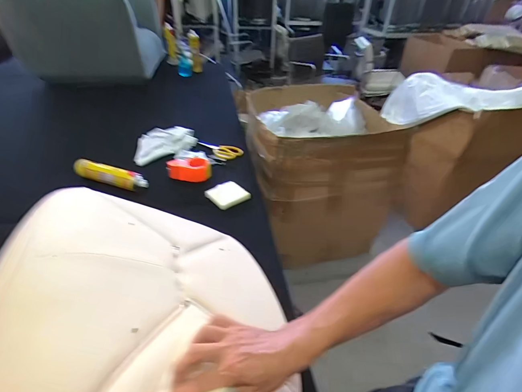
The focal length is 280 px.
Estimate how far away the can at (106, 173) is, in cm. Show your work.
Edges: (73, 165), (148, 186)
Physical size ≈ 27.6 cm
Size in the image = √((148 - 73)² + (186 - 165)²) = 78 px
Depth = focal length × physical size / size in the image = 280 × 27.6 / 78 = 99.1 cm
